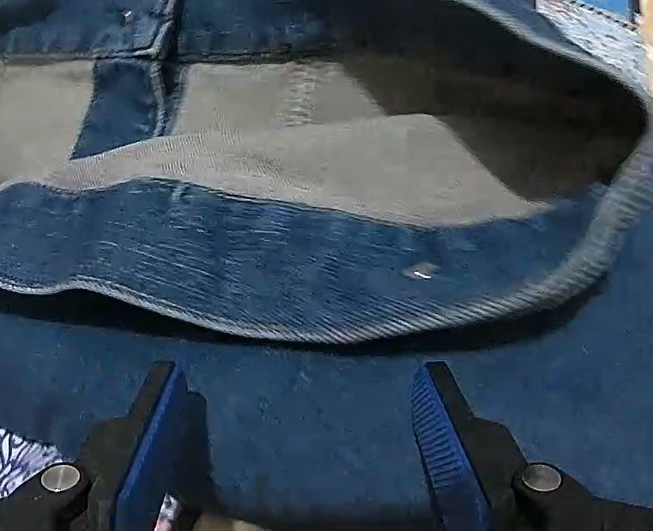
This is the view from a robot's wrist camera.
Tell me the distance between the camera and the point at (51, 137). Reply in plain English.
Estimated at 21.1 centimetres.
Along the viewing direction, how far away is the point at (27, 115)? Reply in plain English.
21.4 centimetres or so.
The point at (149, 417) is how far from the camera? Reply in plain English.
It's 9.2 centimetres away.
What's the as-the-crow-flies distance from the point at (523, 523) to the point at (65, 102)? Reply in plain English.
Roughly 23.7 centimetres in a straight line.
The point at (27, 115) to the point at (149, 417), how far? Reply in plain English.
About 19.0 centimetres apart.
